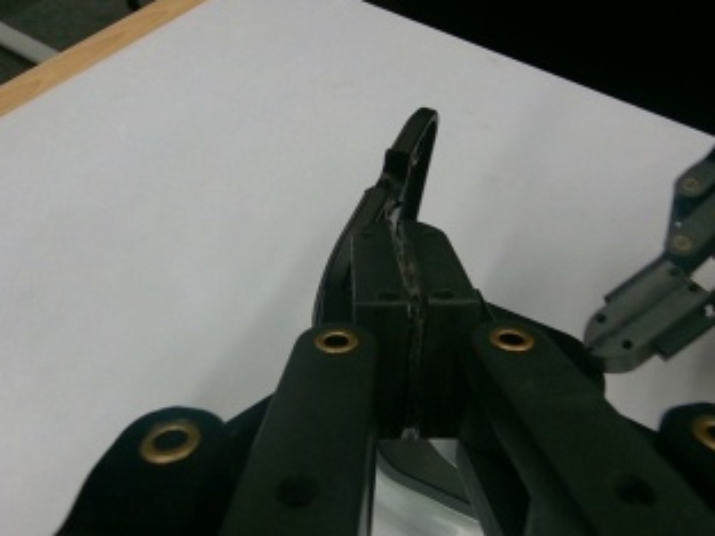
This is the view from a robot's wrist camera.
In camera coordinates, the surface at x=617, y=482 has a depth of 2 inches.
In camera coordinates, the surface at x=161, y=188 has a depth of 13 inches.
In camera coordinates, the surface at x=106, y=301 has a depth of 11 inches.
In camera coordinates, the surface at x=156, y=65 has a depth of 16 inches.
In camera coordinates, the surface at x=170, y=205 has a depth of 12 inches.
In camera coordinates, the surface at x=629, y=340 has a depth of 6 inches.
